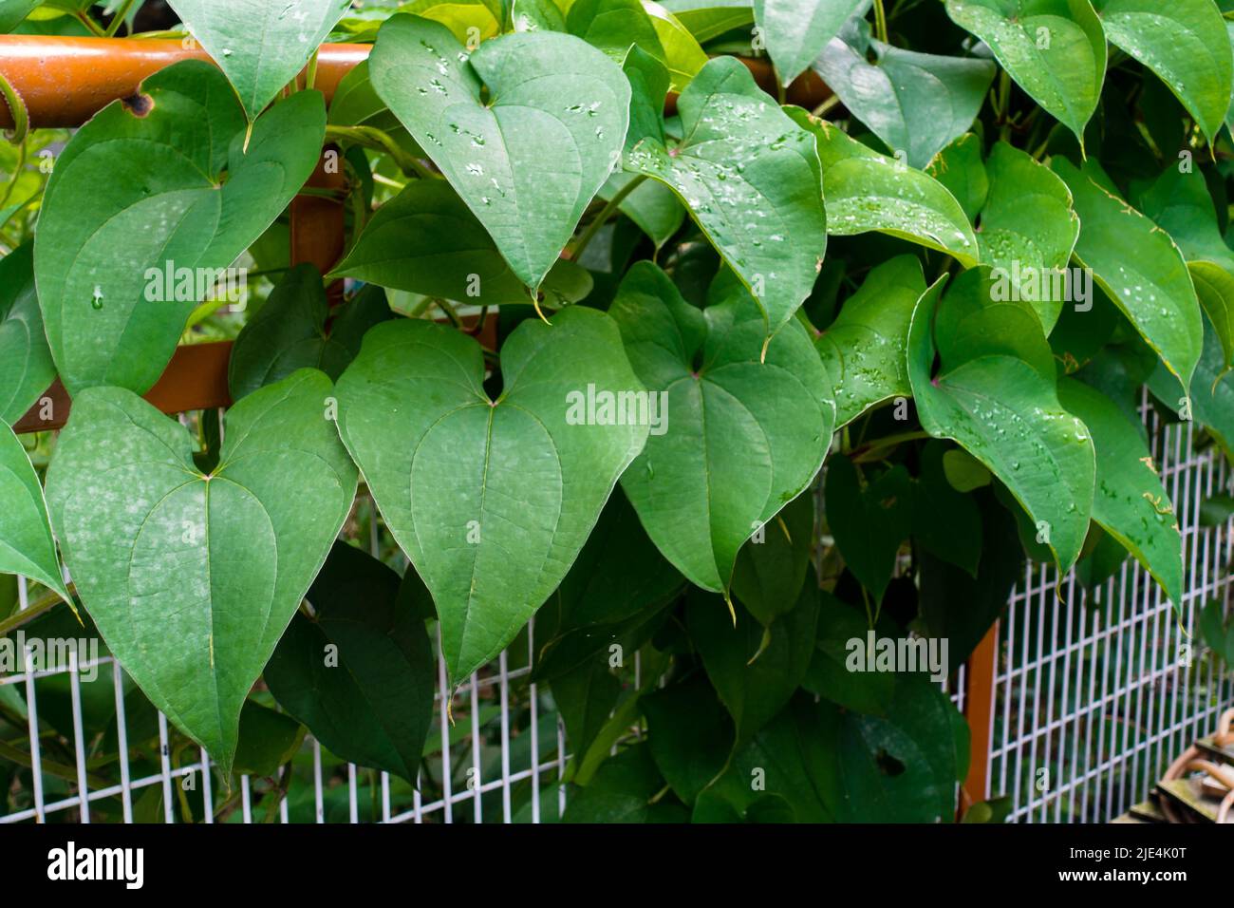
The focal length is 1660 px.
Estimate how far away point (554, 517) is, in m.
0.632
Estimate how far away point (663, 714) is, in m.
0.875
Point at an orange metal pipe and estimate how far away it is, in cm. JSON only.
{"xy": [168, 393], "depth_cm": 70.2}
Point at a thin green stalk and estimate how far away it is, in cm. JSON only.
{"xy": [382, 146], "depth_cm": 72.8}
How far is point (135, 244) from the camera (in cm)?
65.4
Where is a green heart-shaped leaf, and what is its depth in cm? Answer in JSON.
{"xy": [198, 540], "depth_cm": 61.6}
